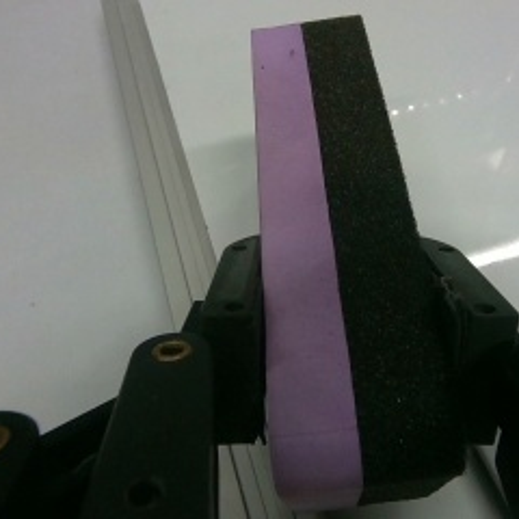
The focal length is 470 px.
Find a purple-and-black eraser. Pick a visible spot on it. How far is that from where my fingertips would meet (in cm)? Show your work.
Where the fingertips would meet: pixel (334, 291), depth ≈ 11.4 cm
Purple-and-black eraser: pixel (362, 411), depth ≈ 7.6 cm
Ahead = object depth - fingertip depth = 7.6 - 11.4 = -3.8 cm
Right of the fingertips ≈ 0.1 cm
Down from the fingertips ≈ 1.7 cm
Total distance = √(ahead² + right² + down²) = √((-3.8)² + 0.1² + 1.7²) = 4.2 cm
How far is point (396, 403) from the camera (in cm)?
7.6
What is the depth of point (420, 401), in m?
0.076
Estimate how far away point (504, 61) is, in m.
0.184
